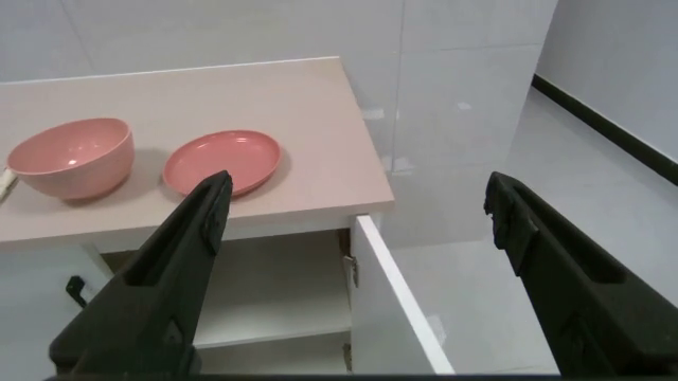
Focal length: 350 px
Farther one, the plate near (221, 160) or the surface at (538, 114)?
My answer is the surface at (538, 114).
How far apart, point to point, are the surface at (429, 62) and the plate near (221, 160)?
Approximately 66.9 centimeters.
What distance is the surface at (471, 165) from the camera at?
I'd say 120.0 centimeters.
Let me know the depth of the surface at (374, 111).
Roughly 102.1 centimeters from the viewpoint.
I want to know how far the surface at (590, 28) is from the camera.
That's 172.3 centimeters.
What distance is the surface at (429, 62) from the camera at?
About 93.7 centimeters.
